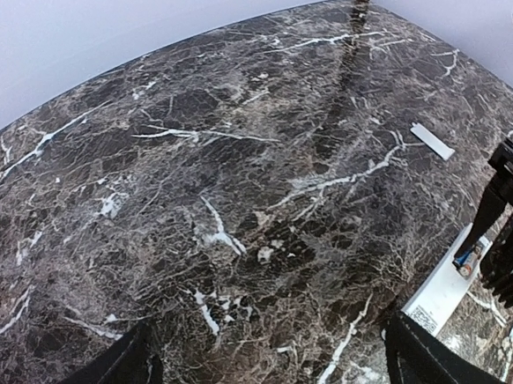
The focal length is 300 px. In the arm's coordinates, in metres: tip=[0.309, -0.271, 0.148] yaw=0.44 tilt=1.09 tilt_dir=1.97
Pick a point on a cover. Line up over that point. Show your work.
Cover: at (432, 141)
Where the gripper would land: (261, 358)
Offset right in the image ≈ 0.218 m
Offset up in the image ≈ 0.233 m
Image right, in the arm's axes = (cos(yaw), sin(yaw)) = (cos(0.44), sin(0.44)) = (0.905, 0.426)
Image up, in the arm's axes = (-sin(yaw), cos(yaw)) = (-0.426, 0.905)
Move = offset right · image right + offset up · image up = 0.218 · (0.905, 0.426) + 0.233 · (-0.426, 0.905) = (0.098, 0.304) m
Target = tip + move = (0.309, -0.271) + (0.098, 0.304) = (0.407, 0.033) m
Length of the move = √(0.098² + 0.304²) = 0.319 m
Lined up before moving (within 0.02 m)? 0.319 ≥ 0.02, so no
